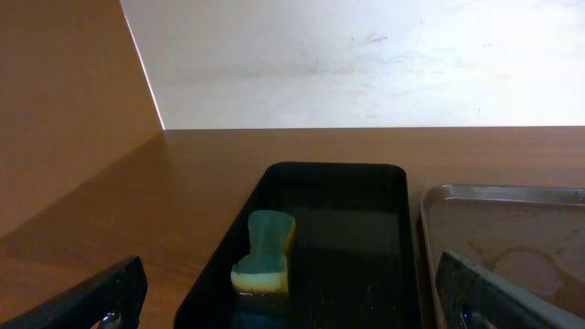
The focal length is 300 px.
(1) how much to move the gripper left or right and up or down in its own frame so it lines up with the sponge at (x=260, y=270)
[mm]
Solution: Shift 30 mm left and 140 mm down.
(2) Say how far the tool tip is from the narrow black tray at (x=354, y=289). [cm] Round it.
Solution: It measures 22 cm.
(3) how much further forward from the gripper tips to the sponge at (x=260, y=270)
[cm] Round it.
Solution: About 14 cm along the axis.
